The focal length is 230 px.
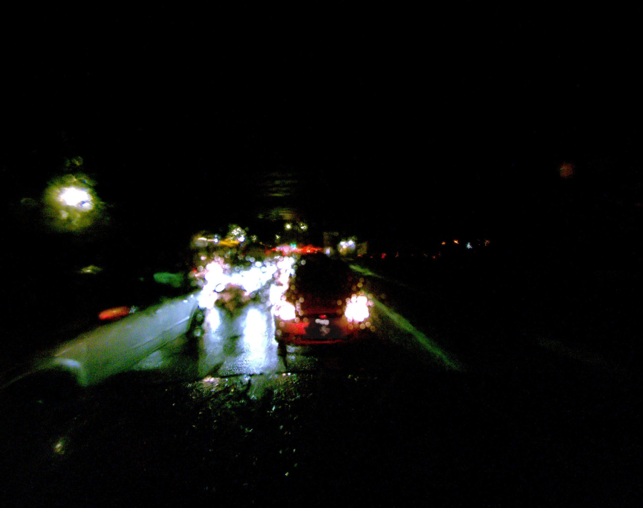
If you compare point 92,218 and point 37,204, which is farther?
point 92,218

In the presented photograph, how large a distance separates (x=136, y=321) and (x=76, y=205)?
13029 mm

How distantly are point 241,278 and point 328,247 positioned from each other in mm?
41845

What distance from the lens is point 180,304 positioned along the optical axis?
388 cm

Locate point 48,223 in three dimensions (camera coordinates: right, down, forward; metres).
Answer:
(-12.02, -1.45, 9.92)

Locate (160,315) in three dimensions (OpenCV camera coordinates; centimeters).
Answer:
(-239, 87, 333)

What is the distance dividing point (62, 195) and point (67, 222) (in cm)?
123

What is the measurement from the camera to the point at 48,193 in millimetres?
9878

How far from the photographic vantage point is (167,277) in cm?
402

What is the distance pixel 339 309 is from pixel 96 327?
116 inches

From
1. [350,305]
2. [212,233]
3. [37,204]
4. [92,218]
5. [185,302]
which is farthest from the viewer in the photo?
[212,233]

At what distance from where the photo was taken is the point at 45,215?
977 centimetres

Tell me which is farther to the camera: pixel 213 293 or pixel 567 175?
pixel 213 293

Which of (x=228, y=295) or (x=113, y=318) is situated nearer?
(x=113, y=318)

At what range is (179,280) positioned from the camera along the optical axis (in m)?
4.20

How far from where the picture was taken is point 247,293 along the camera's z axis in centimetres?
827

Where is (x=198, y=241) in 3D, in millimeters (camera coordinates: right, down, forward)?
(-12241, -1420, 22161)

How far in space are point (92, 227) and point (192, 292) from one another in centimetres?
1233

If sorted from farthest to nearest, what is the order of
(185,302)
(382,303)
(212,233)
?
1. (212,233)
2. (382,303)
3. (185,302)

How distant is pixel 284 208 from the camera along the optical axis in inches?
656

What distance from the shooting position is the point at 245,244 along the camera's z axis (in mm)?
17164

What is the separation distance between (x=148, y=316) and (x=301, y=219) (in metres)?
19.7

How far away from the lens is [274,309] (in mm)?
3977
